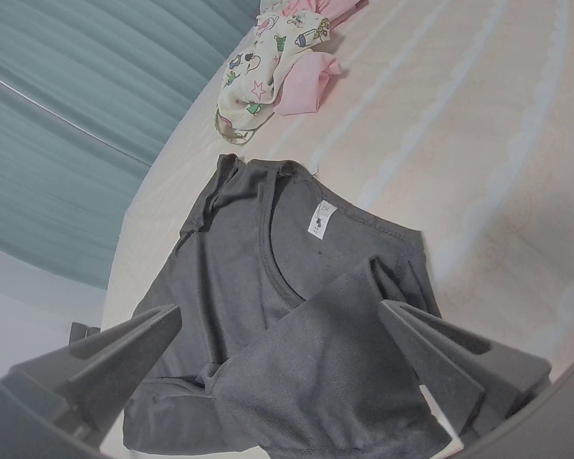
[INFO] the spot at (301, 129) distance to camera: 10.0 inches
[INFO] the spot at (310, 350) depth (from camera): 5.2 inches
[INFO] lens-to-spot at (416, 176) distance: 5.6 inches
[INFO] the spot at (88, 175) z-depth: 49.2 inches
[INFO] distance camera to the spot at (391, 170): 6.3 inches
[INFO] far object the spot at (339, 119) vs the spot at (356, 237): The spot at (339, 119)
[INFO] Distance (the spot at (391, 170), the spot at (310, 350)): 5.7 inches
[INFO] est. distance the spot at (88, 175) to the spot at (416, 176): 78.9 inches
